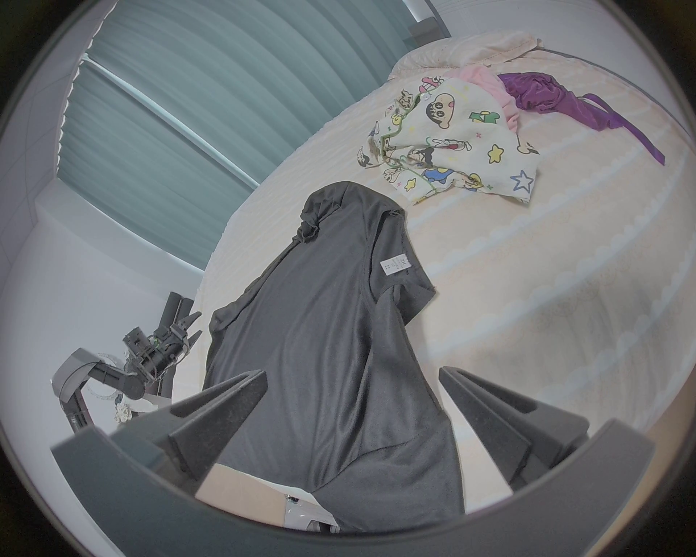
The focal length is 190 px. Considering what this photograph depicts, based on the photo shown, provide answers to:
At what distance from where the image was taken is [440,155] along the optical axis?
0.21 meters

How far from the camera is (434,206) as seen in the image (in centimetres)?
22.6

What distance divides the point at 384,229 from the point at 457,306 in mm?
139

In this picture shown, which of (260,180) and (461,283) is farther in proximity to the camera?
(260,180)

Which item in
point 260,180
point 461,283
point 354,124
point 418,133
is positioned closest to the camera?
point 461,283

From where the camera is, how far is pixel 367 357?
19.0 cm

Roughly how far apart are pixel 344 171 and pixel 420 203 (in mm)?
269

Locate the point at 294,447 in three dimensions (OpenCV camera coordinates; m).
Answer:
(-0.066, 0.211, 0.181)

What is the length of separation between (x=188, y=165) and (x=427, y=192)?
195.4 centimetres

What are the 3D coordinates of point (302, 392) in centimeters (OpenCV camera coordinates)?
(-5.7, 14.6, 21.4)

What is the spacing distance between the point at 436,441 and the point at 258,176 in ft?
6.09

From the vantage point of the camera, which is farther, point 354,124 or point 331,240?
point 354,124

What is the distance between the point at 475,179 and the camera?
0.18m

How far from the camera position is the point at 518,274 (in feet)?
0.45

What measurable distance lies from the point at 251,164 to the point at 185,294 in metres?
1.80

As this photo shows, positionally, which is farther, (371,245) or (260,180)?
(260,180)

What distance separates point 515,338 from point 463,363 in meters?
0.05

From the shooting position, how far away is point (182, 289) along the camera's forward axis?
6.233ft

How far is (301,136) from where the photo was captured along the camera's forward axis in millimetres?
1206

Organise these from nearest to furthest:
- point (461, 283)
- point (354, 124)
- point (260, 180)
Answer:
1. point (461, 283)
2. point (354, 124)
3. point (260, 180)

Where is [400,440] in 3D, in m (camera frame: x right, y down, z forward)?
(0.046, 0.140, 0.128)

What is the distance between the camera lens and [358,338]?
20.3 centimetres

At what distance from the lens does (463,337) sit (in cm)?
14.8
